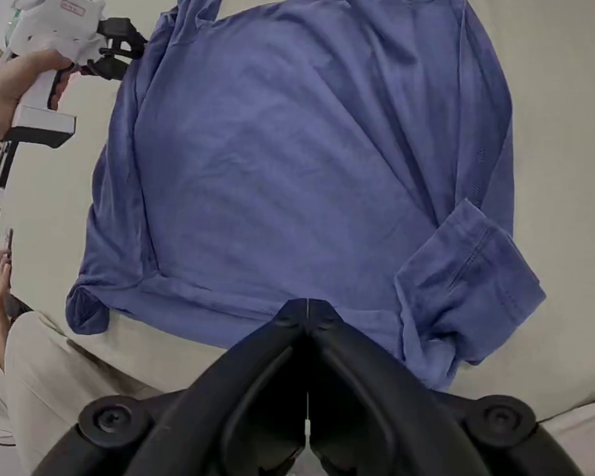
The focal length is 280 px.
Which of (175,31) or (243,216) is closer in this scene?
(243,216)

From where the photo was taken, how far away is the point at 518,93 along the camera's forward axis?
153 mm

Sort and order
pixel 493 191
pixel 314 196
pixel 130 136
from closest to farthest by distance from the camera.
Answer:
pixel 493 191 < pixel 314 196 < pixel 130 136

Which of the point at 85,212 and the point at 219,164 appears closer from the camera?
the point at 219,164

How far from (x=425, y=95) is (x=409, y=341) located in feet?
0.559

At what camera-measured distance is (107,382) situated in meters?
0.317

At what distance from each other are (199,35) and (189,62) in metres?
0.051

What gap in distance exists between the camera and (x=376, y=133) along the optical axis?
0.190 meters

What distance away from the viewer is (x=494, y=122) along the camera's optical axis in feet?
0.514

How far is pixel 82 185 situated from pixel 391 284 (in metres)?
0.452

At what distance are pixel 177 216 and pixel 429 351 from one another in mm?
233

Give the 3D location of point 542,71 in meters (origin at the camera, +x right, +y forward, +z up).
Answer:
(0.203, 0.144, 0.126)

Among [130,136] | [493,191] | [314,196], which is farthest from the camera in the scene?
[130,136]

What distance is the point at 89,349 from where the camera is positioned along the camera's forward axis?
299mm

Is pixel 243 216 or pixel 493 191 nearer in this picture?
pixel 493 191

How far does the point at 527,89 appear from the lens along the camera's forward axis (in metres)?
0.150

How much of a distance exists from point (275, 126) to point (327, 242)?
4.30 inches

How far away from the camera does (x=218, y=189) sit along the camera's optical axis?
0.237m

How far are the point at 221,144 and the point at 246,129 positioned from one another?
0.028 metres

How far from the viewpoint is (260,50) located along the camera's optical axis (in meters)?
0.248

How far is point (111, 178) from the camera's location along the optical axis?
27.4 cm

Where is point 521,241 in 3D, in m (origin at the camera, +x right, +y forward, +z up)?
(0.146, 0.148, -0.009)

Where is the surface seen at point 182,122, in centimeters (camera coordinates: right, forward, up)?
(-12.5, 26.9, 11.9)
